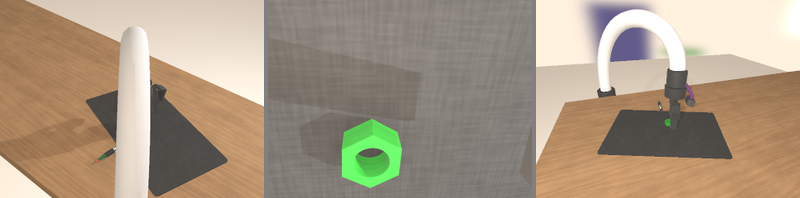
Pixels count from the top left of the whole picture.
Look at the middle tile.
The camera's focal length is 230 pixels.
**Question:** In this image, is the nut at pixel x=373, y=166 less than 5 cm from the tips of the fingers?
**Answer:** Yes.

